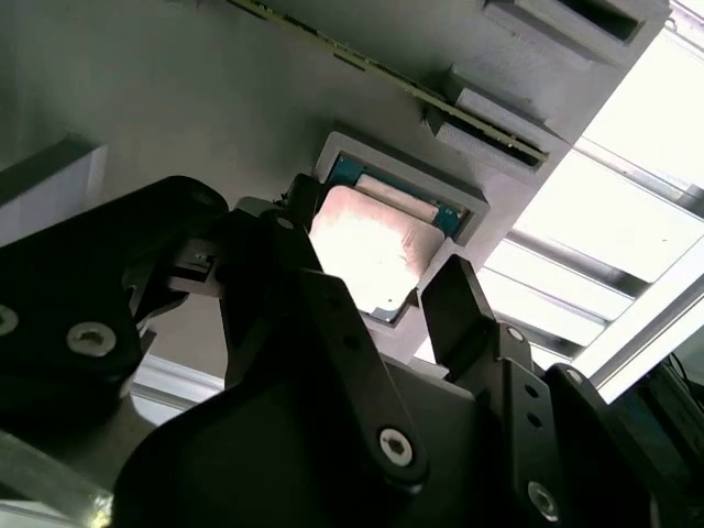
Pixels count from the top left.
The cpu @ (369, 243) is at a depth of 15 centimeters.
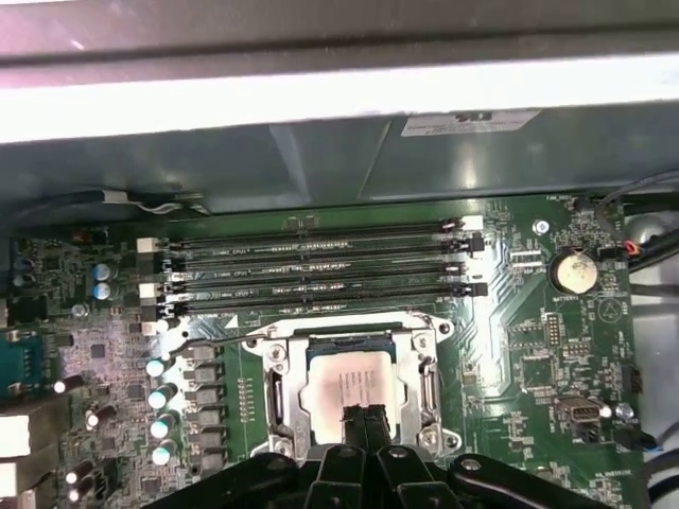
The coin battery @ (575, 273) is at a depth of 20 centimeters.
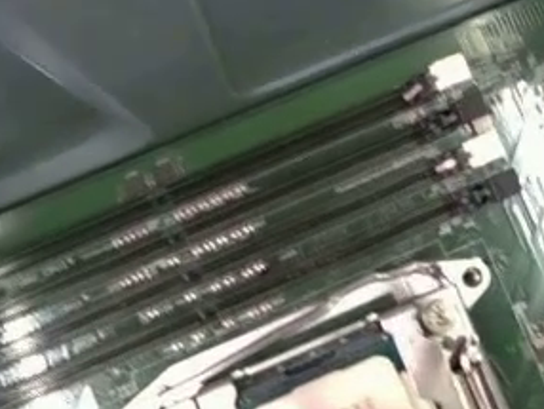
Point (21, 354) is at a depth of 19 centimeters.
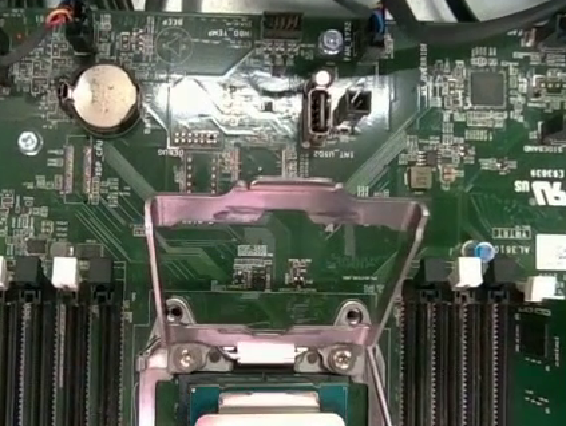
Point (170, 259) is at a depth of 16 centimeters.
